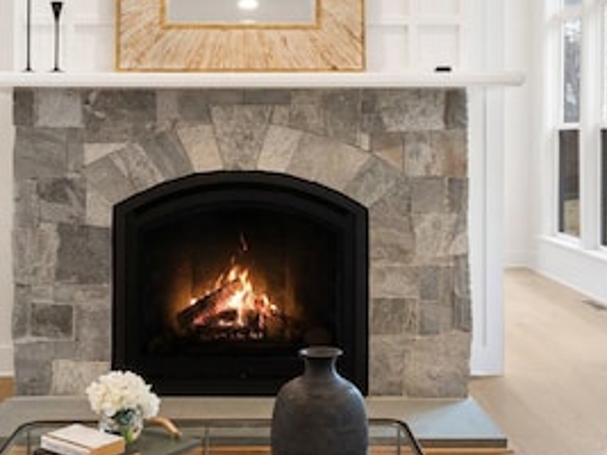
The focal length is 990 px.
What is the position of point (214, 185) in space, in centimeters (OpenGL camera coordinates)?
(-35, 17, -389)

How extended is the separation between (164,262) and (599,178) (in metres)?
3.94

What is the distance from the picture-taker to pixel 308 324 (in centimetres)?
403

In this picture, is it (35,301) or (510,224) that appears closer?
(35,301)

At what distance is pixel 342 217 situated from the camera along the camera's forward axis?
3913mm

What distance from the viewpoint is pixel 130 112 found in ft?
12.5

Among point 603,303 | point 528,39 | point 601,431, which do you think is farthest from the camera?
point 528,39

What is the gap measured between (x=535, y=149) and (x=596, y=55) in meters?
1.39

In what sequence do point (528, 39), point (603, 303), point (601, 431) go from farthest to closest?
point (528, 39)
point (603, 303)
point (601, 431)

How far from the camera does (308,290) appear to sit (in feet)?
13.2

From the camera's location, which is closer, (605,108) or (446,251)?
(446,251)

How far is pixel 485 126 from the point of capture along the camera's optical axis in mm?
4391

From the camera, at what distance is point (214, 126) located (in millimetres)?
3842

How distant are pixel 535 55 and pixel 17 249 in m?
5.50

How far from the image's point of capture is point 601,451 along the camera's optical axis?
3.47 metres

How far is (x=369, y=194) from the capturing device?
3894mm

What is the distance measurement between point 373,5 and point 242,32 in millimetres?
532

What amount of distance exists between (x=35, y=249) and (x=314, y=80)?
4.17ft

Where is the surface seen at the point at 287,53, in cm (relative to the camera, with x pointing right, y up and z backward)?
(-6, 67, -378)

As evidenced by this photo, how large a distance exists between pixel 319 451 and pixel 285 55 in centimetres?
204

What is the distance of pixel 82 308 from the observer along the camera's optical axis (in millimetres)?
3856

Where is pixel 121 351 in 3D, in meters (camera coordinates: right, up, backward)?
(-0.71, -0.48, -3.87)
